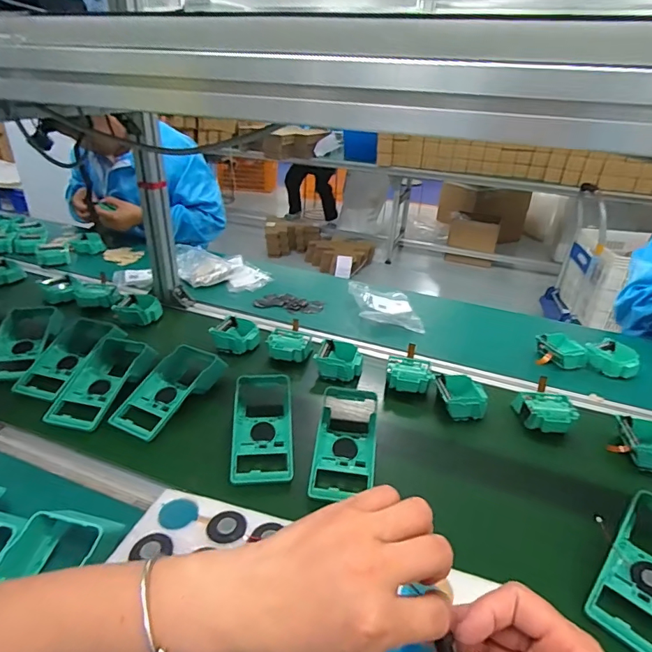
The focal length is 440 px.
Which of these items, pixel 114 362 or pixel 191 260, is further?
pixel 191 260

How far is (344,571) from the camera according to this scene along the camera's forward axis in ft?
0.690

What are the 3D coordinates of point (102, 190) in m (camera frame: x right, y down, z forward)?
(-0.711, -0.430, 1.398)

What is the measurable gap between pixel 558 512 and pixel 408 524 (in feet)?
1.286

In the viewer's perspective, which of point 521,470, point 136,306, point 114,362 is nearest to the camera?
point 521,470

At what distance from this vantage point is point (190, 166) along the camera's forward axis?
1380mm

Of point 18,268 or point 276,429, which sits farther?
point 18,268

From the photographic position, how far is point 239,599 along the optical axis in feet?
0.713

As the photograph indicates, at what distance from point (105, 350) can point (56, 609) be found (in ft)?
1.918

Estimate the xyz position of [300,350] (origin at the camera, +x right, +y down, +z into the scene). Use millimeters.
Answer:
(-48, 45, 819)

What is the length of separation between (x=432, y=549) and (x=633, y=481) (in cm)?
57.6

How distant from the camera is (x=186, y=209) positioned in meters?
1.387

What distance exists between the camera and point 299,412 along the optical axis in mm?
720

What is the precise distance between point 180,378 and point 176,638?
579mm

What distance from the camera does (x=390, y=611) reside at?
0.201 m

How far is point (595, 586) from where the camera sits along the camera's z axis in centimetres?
46.1

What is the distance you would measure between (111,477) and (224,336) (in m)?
0.337

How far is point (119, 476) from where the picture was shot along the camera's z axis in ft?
1.905

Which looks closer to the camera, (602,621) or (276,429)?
(602,621)

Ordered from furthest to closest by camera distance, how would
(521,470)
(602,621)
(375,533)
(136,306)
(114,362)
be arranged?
1. (136,306)
2. (114,362)
3. (521,470)
4. (602,621)
5. (375,533)

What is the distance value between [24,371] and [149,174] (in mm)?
436

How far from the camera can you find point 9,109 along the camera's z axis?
591 millimetres

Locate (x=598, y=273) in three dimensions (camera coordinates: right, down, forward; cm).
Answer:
(146.2, -28.3, 235.3)
